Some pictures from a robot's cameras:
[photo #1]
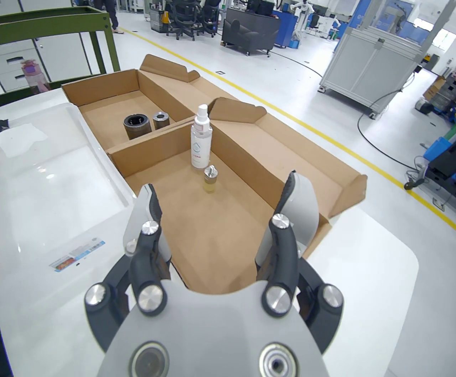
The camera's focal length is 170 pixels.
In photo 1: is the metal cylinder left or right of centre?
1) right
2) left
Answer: 2) left
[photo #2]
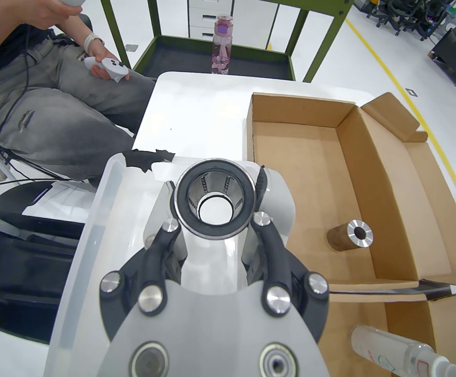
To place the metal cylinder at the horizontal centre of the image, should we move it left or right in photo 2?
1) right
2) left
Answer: 2) left
